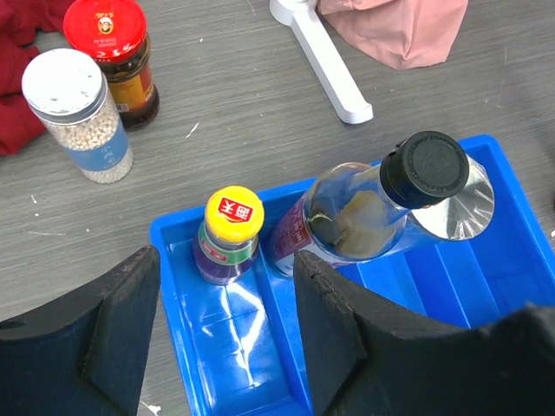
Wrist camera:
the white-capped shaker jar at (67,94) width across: 54 millimetres
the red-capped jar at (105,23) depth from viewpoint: 300 millimetres
